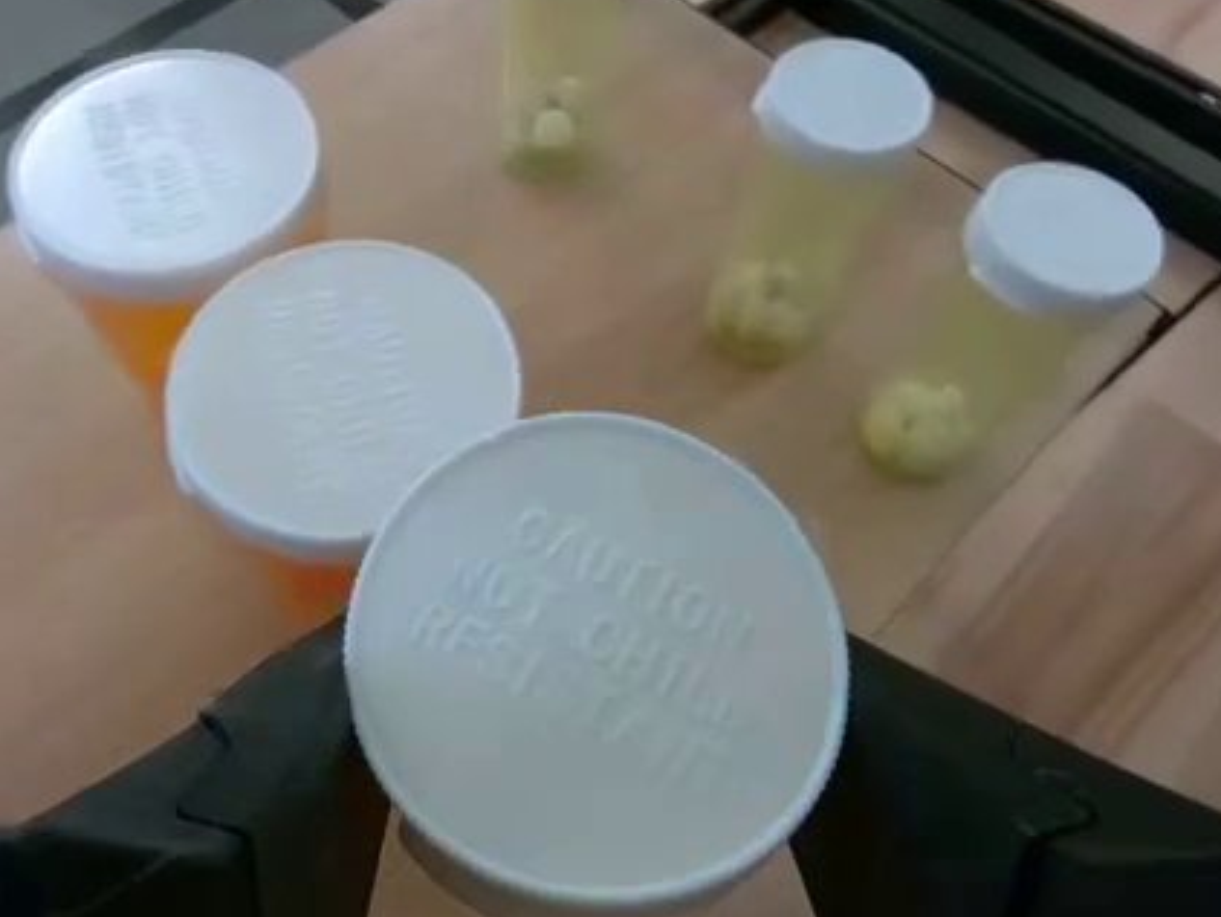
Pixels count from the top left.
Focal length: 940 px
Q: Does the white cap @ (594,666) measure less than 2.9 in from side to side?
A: yes
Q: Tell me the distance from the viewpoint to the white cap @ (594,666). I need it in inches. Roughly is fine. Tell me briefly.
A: 3 in from the camera.
